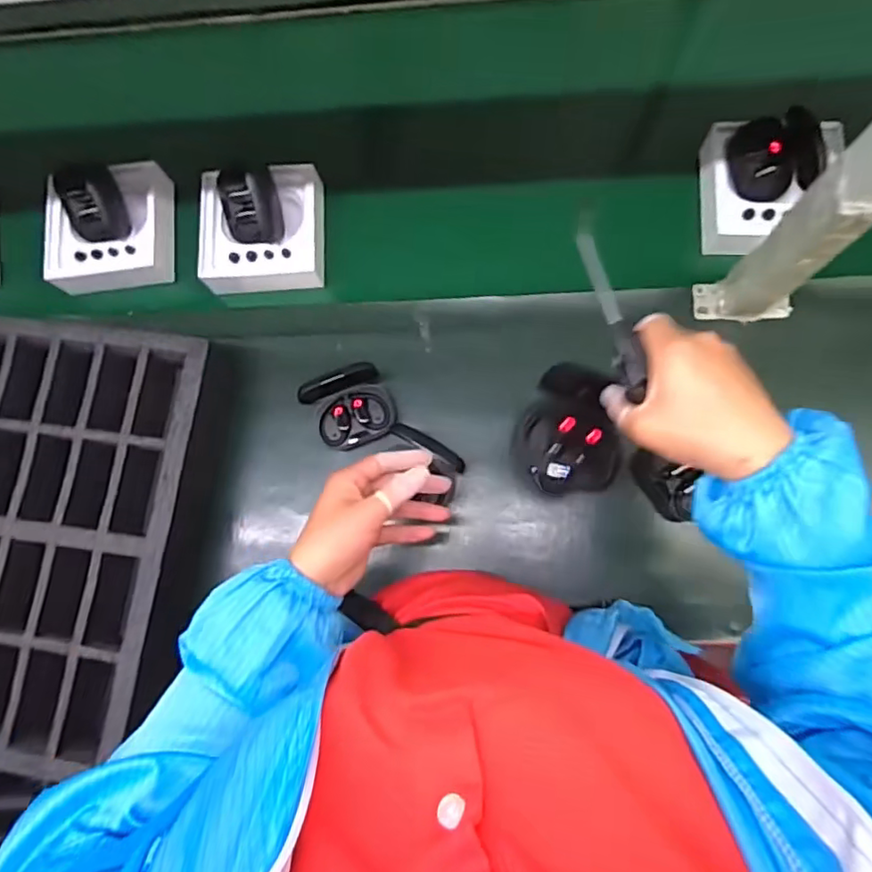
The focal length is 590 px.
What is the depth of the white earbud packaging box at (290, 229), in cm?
69.5
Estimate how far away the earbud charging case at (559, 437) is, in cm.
45.8
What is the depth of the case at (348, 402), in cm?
63.6
